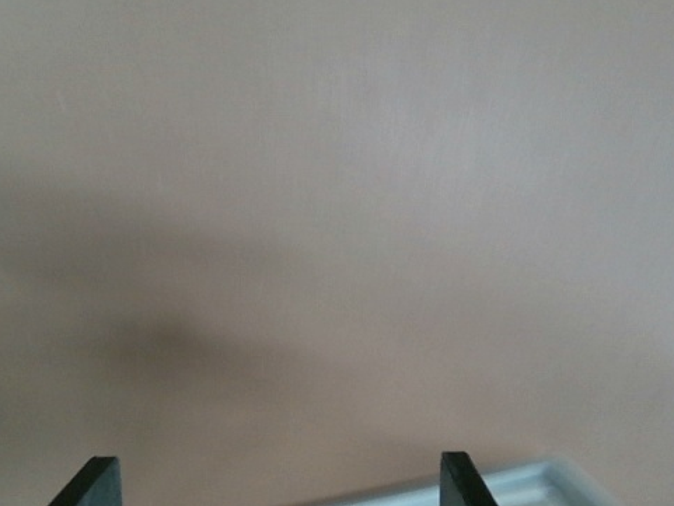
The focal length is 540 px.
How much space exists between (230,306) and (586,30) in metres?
0.246

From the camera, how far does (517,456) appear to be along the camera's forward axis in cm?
34.3

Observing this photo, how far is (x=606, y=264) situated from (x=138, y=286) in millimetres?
271

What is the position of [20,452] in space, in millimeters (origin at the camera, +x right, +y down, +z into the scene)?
(-183, 115, 302)

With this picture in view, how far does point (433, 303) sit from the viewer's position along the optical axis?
317 millimetres

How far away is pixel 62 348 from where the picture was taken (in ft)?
0.967

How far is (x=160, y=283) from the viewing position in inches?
11.62

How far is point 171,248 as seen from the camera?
0.293 m

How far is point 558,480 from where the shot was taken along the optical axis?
0.319m

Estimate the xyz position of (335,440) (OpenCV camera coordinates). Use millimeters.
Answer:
(-1, 113, 326)

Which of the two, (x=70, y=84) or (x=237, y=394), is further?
(x=237, y=394)

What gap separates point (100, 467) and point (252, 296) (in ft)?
0.556

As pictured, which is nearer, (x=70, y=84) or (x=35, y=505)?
(x=70, y=84)

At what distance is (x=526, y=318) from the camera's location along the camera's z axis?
0.327 metres

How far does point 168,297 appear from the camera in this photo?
0.976ft

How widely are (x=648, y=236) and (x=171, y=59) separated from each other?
0.288 meters

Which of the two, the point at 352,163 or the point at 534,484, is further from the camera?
the point at 534,484

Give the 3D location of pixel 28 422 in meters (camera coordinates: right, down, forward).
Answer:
(-0.176, 0.097, 0.300)

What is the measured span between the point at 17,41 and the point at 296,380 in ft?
0.758

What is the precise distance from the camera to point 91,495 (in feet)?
0.422

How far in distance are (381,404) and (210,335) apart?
0.359ft
